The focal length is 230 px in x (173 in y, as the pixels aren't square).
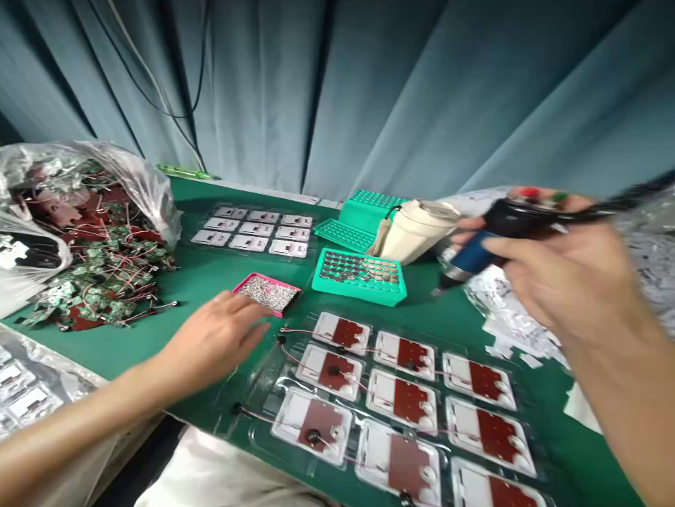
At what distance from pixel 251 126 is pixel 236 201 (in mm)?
239

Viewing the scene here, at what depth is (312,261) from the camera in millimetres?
429

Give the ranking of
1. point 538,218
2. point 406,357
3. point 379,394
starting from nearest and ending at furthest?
1. point 538,218
2. point 379,394
3. point 406,357

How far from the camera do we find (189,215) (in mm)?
458

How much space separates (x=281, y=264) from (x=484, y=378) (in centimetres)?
32.5

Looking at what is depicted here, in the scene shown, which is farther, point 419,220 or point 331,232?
point 331,232

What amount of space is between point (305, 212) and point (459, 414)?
510mm

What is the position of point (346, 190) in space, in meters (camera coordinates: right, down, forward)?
(0.020, -0.227, 0.655)

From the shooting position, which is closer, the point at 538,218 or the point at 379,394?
the point at 538,218

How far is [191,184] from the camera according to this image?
57.0 cm

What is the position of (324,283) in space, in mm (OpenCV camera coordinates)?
(-21, 60, 354)

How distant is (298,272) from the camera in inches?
15.76

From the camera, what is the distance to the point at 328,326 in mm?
319

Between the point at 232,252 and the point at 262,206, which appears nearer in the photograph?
the point at 232,252

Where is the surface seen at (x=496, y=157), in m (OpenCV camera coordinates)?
(0.287, -0.244, 0.544)

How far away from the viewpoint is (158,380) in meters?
0.146

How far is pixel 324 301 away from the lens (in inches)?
14.42

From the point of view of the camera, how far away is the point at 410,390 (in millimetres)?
285

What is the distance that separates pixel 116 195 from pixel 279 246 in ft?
0.965

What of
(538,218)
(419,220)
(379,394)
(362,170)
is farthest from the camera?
(362,170)

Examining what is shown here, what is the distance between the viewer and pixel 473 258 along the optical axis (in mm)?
256

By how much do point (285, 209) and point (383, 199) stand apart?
22.3 centimetres

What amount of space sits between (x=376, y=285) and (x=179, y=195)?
557 millimetres
